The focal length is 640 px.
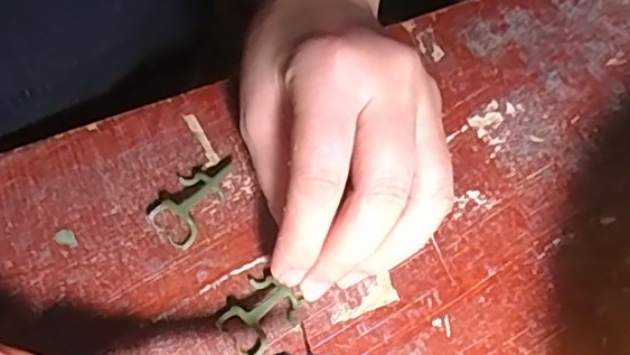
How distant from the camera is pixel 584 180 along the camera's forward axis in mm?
293

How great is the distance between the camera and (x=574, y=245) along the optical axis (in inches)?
10.98

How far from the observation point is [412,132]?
0.23 metres

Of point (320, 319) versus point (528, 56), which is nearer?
point (320, 319)

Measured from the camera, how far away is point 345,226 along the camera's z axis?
22.9 cm

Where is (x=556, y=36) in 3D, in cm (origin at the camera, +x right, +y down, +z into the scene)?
(12.2, -7.1, 33.0)

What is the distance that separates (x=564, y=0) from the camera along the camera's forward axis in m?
0.34

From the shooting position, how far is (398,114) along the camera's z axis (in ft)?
0.75

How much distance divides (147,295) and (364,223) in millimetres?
92

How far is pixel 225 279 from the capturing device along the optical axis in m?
0.26

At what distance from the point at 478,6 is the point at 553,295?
152mm

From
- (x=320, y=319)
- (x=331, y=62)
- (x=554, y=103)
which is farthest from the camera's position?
(x=554, y=103)

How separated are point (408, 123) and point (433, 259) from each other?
0.223ft

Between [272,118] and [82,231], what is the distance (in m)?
0.09

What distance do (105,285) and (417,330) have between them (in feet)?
0.41

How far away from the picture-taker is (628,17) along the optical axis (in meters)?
0.34

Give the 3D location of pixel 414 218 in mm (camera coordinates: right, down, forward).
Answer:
(36, 15, 235)

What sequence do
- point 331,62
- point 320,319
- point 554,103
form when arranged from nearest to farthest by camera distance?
point 331,62, point 320,319, point 554,103

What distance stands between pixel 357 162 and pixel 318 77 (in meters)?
0.03

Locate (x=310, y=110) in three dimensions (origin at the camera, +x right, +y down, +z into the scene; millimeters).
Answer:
(-2, -23, 216)

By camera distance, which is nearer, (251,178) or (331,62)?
(331,62)

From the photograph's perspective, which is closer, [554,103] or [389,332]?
[389,332]

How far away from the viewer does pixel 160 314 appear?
249 millimetres
